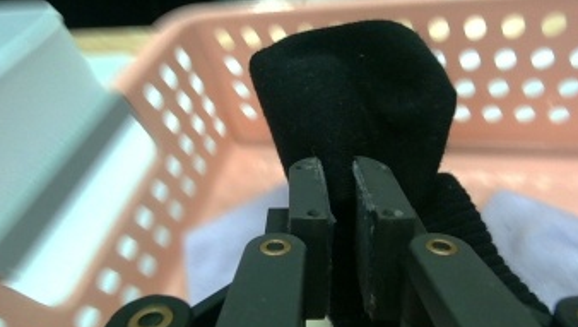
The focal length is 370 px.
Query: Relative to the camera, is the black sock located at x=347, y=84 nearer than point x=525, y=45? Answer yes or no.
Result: Yes
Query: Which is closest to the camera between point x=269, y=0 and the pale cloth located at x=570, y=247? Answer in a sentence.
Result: Looking at point x=269, y=0 and the pale cloth located at x=570, y=247, what sits nearer the lens is the pale cloth located at x=570, y=247.
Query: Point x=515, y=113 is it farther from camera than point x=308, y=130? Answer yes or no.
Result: Yes
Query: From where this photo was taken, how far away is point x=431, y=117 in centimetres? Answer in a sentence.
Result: The camera is separated from point x=431, y=117 by 13.1 centimeters.
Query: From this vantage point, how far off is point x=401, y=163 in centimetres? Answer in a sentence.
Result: The distance between the lens and point x=401, y=163 is 13.0 centimeters.
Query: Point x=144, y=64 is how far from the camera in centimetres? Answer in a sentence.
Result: In this image, the depth of point x=144, y=64 is roughly 16.9 centimeters.
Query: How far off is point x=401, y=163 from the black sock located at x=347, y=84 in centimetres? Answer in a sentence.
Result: The estimated distance from point x=401, y=163 to the black sock located at x=347, y=84 is 3.4 centimeters.
